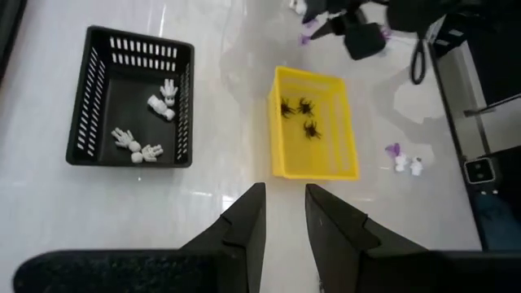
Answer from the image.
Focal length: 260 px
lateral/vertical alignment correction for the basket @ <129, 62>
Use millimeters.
left: 179 / up: 46
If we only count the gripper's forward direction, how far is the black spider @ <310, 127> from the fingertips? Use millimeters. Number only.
299
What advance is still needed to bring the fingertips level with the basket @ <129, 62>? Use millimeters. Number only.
248
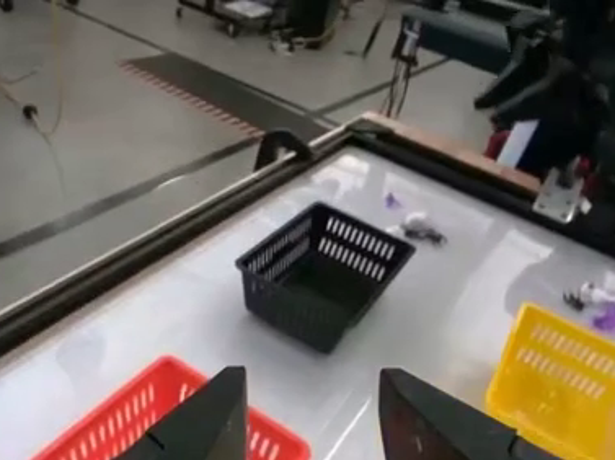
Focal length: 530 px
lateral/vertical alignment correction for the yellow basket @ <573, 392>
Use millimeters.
right: 259 / down: 180
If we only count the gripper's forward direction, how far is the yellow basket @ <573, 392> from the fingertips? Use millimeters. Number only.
312
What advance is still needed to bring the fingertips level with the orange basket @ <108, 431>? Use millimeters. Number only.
169
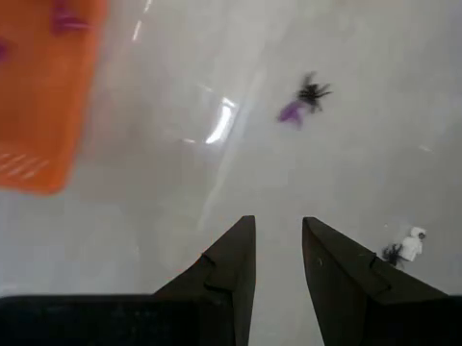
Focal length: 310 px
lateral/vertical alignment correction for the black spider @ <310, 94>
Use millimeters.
right: 39 / up: 30
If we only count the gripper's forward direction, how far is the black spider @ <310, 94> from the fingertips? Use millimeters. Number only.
179
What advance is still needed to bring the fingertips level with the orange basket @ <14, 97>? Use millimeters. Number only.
106
